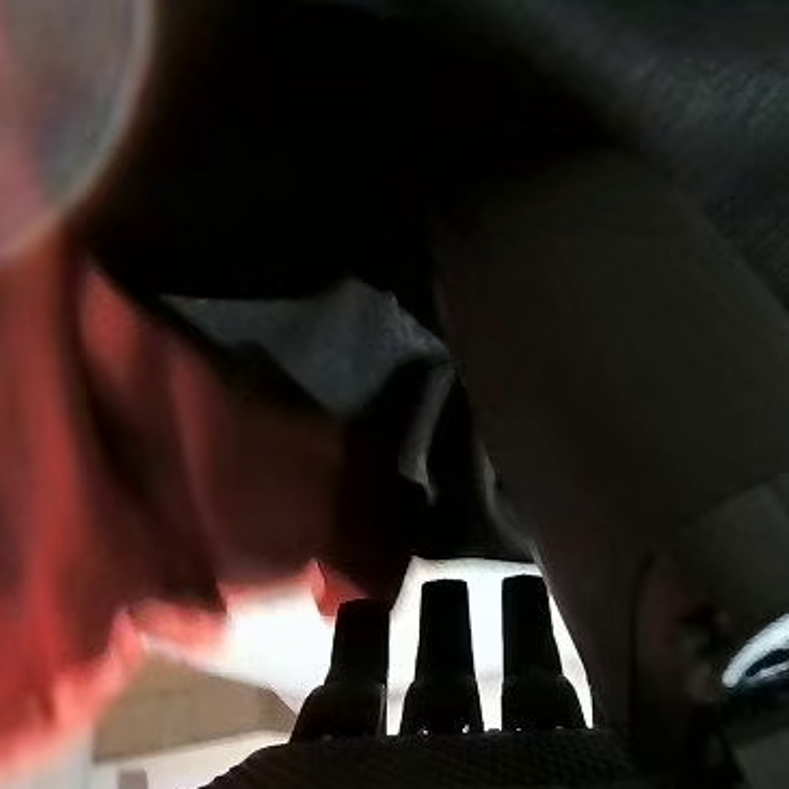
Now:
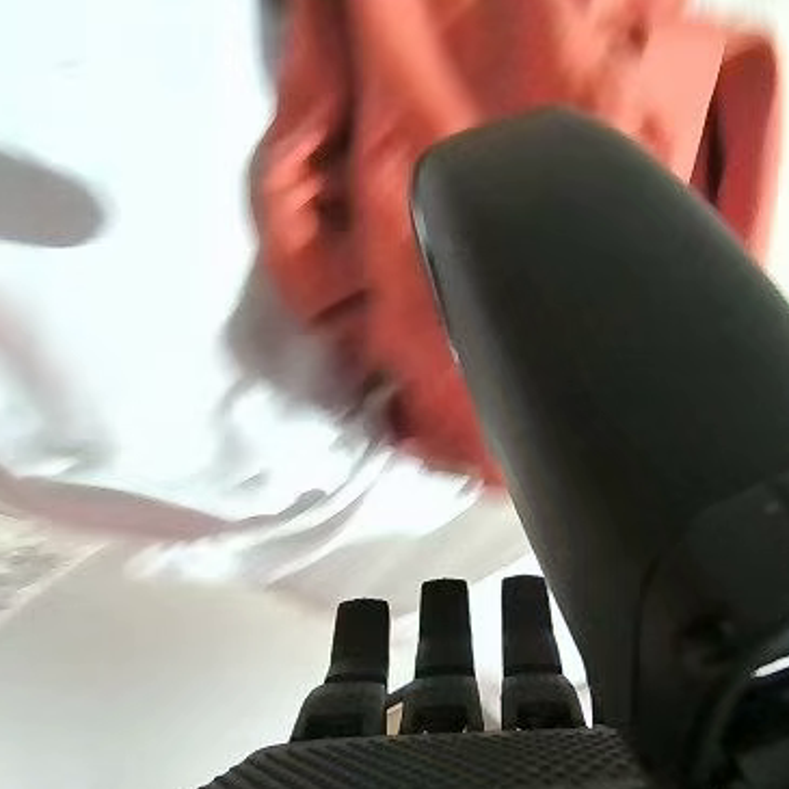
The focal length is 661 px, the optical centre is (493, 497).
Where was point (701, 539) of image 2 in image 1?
on the gripper
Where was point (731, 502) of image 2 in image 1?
on the gripper
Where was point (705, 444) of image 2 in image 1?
on the gripper
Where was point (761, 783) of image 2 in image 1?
on the gripper
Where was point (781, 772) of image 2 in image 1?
on the gripper
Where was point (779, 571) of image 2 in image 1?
on the gripper
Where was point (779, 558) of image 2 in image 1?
on the gripper
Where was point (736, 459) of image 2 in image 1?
on the gripper
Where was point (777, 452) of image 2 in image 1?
on the gripper
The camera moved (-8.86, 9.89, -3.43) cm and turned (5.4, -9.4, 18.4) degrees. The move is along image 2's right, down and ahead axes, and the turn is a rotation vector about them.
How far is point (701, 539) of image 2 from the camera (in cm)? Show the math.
In image 1: it moves with the camera, so can't triangulate
Estimated depth ≈ 5.3 cm
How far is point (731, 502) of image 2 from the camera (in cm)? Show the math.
In image 1: it moves with the camera, so can't triangulate
Estimated depth ≈ 5.3 cm
